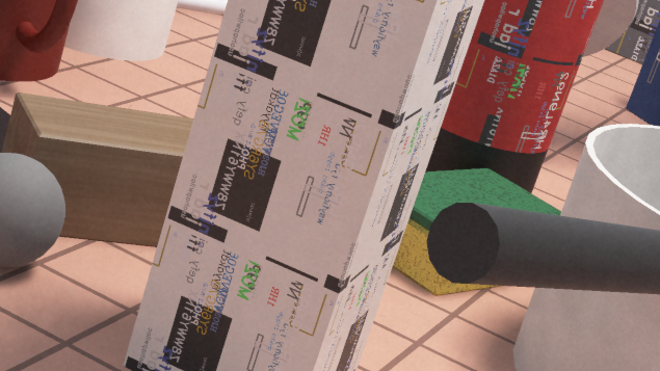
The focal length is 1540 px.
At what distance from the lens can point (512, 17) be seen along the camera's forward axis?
29.52 inches

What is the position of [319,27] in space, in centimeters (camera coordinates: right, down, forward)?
(-0.3, -4.9, 48.0)

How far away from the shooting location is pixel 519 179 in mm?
786

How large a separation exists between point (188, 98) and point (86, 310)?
0.282 m

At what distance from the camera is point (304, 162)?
19.37 inches

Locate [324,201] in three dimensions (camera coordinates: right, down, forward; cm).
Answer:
(-0.2, 0.5, 49.2)

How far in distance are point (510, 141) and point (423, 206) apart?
10.4cm

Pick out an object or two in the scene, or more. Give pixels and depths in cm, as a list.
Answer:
- ball (6, 210): 55.1 cm

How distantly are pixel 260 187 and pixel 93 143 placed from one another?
0.127 metres

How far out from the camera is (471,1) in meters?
0.511

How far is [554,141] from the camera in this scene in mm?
968

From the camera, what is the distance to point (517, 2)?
0.747 metres

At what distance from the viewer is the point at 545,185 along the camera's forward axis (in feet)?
2.877

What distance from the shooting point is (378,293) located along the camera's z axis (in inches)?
22.07

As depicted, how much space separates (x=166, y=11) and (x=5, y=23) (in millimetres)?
132
